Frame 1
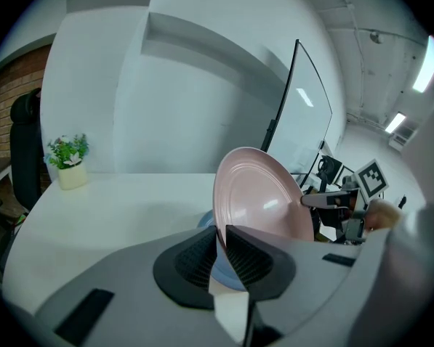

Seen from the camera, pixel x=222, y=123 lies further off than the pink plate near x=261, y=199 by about 21.0 inches.
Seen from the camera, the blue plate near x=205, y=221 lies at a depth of 10.8 inches.
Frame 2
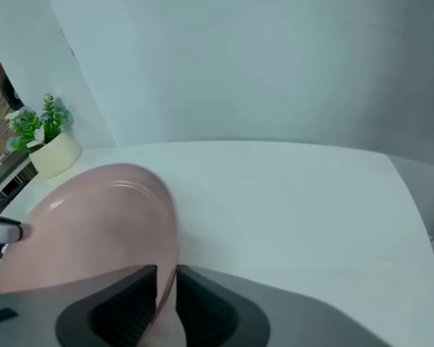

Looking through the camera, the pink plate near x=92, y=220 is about 5.7 inches away.
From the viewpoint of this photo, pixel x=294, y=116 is 10.3 inches away.
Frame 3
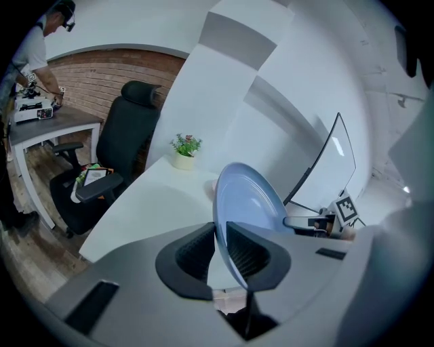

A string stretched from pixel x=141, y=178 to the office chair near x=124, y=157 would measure 14.8 inches.
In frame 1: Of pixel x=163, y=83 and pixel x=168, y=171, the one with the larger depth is pixel x=168, y=171.
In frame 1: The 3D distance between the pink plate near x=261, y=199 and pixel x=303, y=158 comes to 44.0 inches.
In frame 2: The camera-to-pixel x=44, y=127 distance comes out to 8.8 inches.
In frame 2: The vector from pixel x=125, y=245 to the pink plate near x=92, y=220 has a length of 2.4 inches.
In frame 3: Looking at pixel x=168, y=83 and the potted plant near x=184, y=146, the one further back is pixel x=168, y=83.
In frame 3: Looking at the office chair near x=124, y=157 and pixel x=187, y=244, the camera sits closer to pixel x=187, y=244.
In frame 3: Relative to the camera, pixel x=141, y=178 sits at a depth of 12.9 inches.
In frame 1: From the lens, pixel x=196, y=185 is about 19.4 inches away.
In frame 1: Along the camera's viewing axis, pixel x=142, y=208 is 11.5 inches out.
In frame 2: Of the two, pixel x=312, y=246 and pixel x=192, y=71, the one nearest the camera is pixel x=312, y=246.
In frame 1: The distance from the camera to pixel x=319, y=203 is 7.0 inches.
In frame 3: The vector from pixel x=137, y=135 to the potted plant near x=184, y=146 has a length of 13.6 inches.
